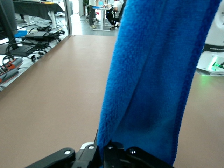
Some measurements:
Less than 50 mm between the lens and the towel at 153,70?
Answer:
No.
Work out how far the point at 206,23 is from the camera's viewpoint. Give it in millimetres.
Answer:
100 mm.
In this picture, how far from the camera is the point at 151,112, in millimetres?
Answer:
130 mm.
